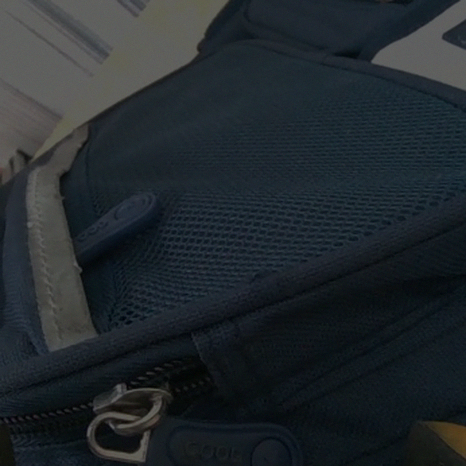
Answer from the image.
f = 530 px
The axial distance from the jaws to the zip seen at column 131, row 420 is 14 mm.
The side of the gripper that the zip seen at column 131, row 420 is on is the left.
